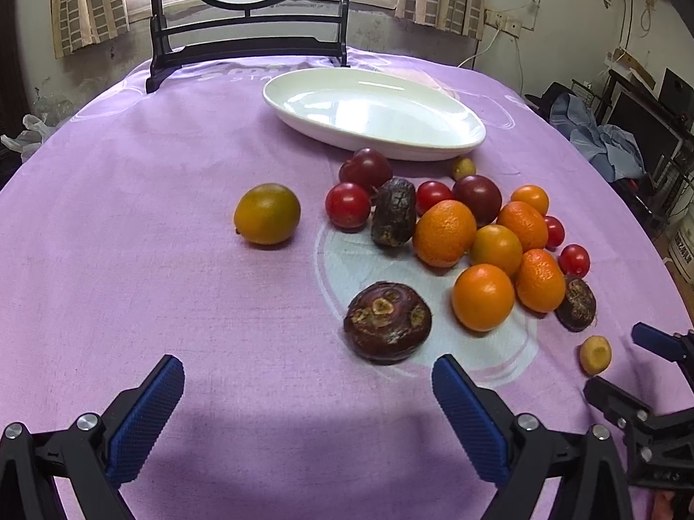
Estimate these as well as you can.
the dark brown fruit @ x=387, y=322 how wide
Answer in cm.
4.2
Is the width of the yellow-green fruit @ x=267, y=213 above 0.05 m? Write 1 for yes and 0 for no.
0
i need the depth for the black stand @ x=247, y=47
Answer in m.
0.435
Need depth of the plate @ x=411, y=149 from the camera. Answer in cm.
21.9
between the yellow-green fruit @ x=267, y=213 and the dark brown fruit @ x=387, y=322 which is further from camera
yellow-green fruit
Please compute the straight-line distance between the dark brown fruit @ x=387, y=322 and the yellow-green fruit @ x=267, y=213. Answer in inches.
3.5
